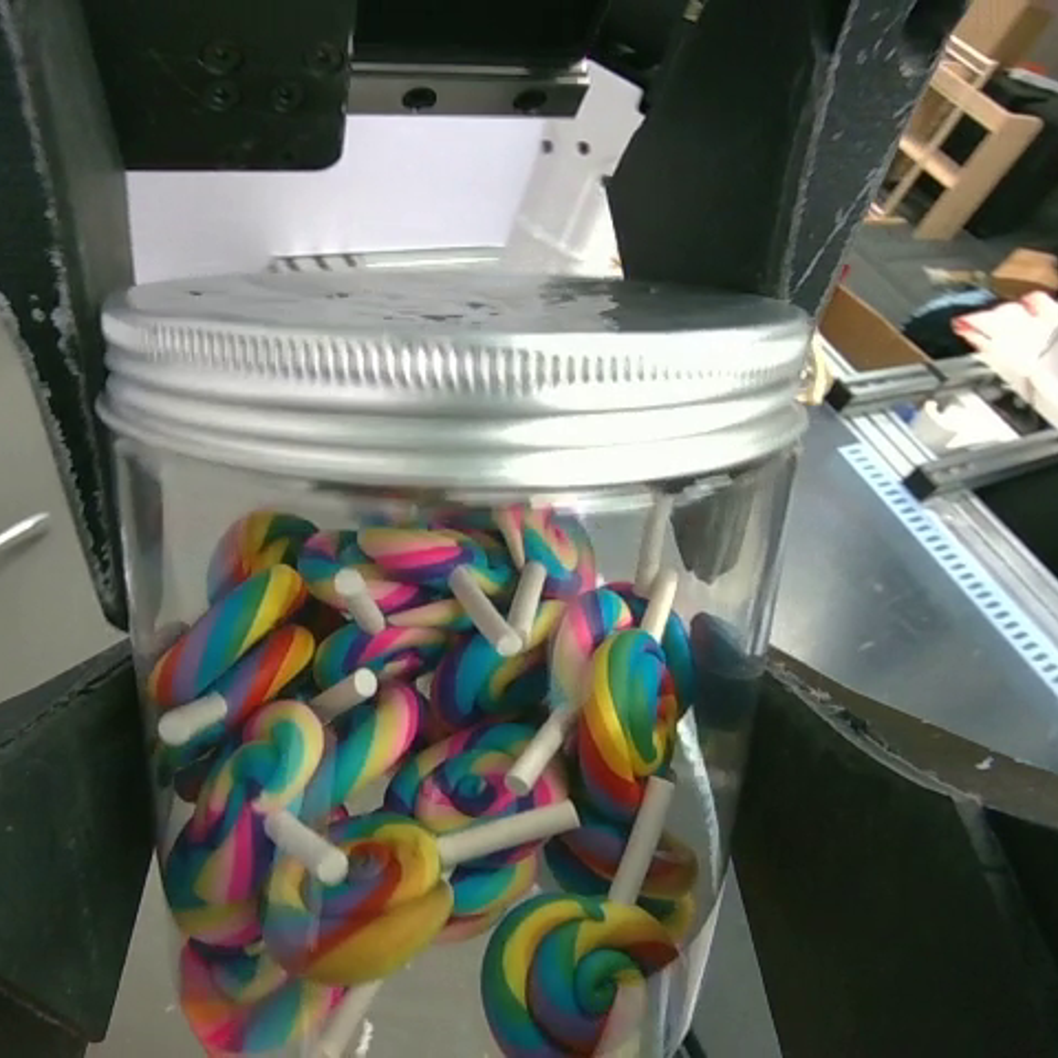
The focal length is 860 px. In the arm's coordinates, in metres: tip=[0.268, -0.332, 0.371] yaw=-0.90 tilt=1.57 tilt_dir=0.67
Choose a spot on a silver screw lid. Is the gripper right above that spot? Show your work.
Silver screw lid: pixel (459, 380)
Going straight down, the gripper lands at: (279, 1031)
Offset right in the image ≈ -0.014 m, ignoring height (the point only appears right of the landing spot because of the viewpoint)
Offset up in the image ≈ -0.022 m, ignoring height (the point only appears above the landing spot because of the viewpoint)
Image right, in the arm's axes = (cos(yaw), sin(yaw)) = (cos(-0.90), sin(-0.90)) = (0.622, -0.783)
Image up, in the arm's axes = (-sin(yaw), cos(yaw)) = (0.783, 0.622)
Move = offset right · image right + offset up · image up = -0.014 · (0.622, -0.783) + (-0.022) · (0.783, 0.622) = (-0.026, -0.003) m
Goal = tip + move = (0.268, -0.332) + (-0.026, -0.003) = (0.242, -0.335) m
Length of the move = √((-0.026)² + (-0.003)²) = 0.026 m
Lined up (within 0.02 m)? 0.026 ≥ 0.02, so no
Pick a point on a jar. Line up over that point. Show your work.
Jar: pixel (455, 519)
Going straight down, the gripper lands at: (279, 1031)
Offset right in the image ≈ -0.012 m, ignoring height (the point only appears right of the landing spot because of the viewpoint)
Offset up in the image ≈ -0.028 m, ignoring height (the point only appears above the landing spot because of the viewpoint)
Image right, in the arm's axes = (cos(yaw), sin(yaw)) = (cos(-0.90), sin(-0.90)) = (0.622, -0.783)
Image up, in the arm's axes = (-sin(yaw), cos(yaw)) = (0.783, 0.622)
Move = offset right · image right + offset up · image up = -0.012 · (0.622, -0.783) + (-0.028) · (0.783, 0.622) = (-0.029, -0.008) m
Goal = tip + move = (0.268, -0.332) + (-0.029, -0.008) = (0.239, -0.340) m
Length of the move = √((-0.029)² + (-0.008)²) = 0.030 m
Lined up to begin with (within 0.02 m)? 0.030 ≥ 0.02, so no
